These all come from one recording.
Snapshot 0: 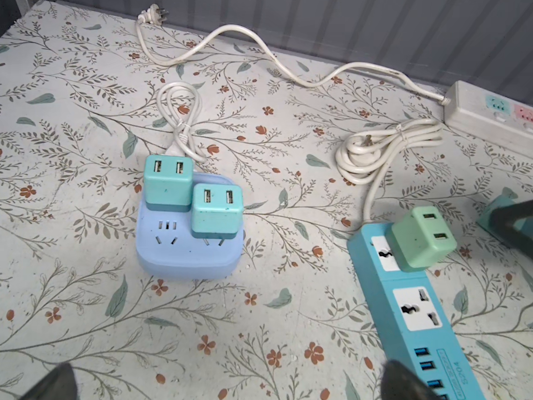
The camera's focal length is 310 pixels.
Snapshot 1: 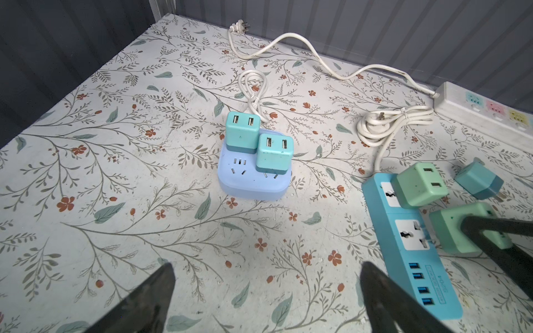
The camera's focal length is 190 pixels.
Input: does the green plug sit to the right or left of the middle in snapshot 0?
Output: right
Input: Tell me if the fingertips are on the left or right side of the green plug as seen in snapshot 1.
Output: left
